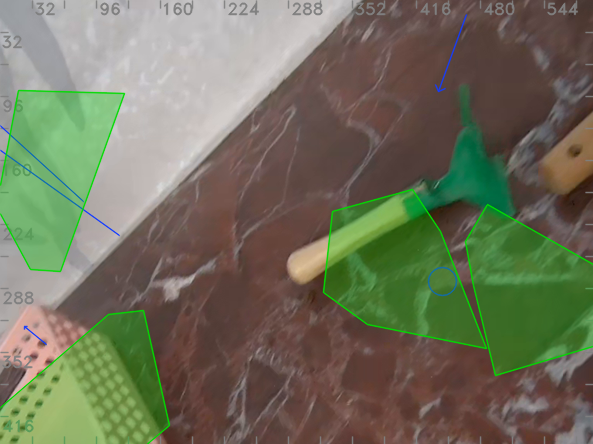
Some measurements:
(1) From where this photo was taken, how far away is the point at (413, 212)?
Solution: 0.344 meters.
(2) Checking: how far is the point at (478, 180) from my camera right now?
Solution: 0.333 meters.
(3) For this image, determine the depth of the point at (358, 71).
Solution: 0.449 meters.
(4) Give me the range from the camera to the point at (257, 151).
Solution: 0.483 meters.
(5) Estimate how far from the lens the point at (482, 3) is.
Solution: 0.403 meters.
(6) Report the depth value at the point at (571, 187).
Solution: 0.295 meters.
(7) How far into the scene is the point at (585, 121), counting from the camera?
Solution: 0.294 meters.
